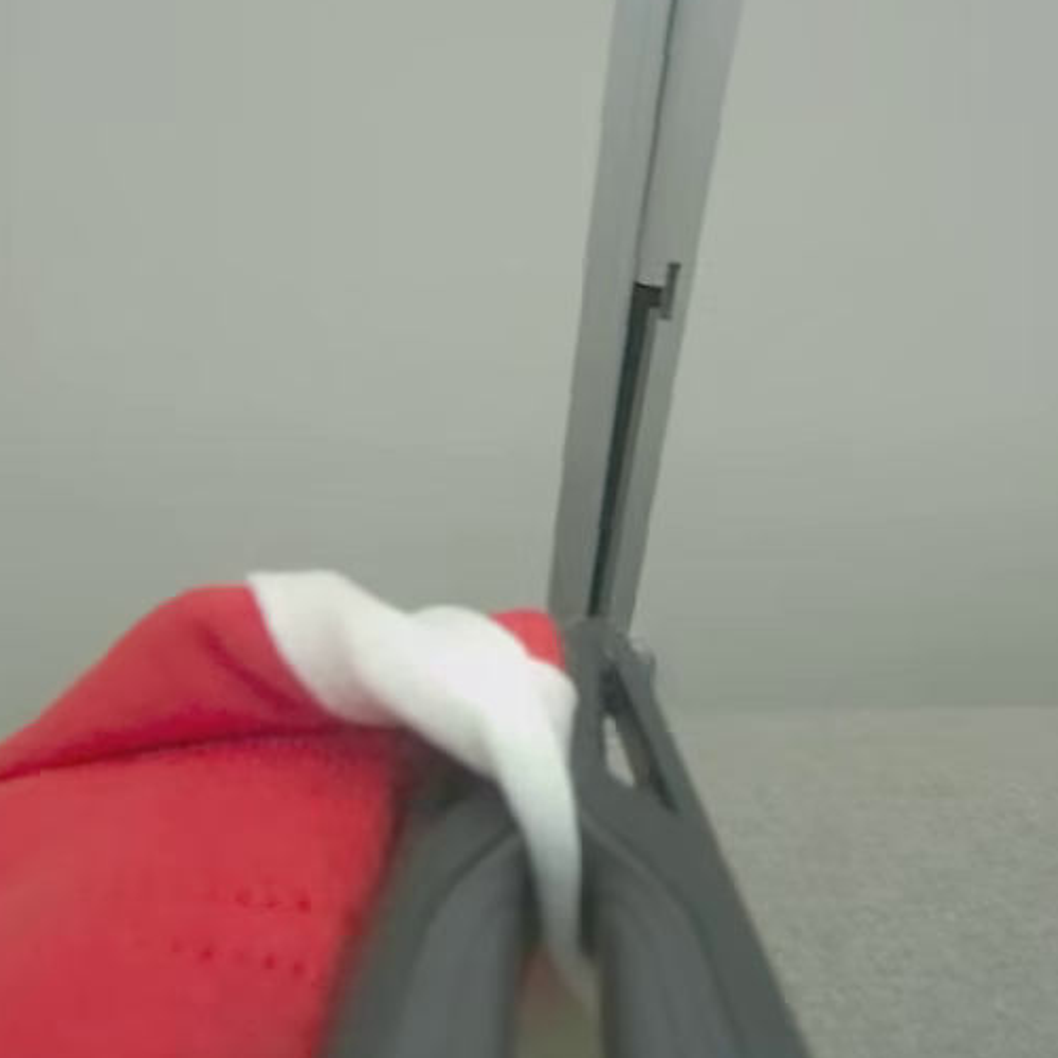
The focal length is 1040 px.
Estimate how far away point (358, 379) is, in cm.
61.4
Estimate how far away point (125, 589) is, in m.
0.647
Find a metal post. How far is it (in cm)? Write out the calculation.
Pixel: (625, 352)
Edge pixels: (593, 222), (697, 239)
Size in pixels = √((697 − 593)² + (239 − 222)²) = 105 px
Actual size ≈ 6.3 cm
Distance from the camera = focal length × actual size ÷ size in pixels = 1040 × 6.3 ÷ 105 = 62.4 cm
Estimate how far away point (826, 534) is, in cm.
71.8
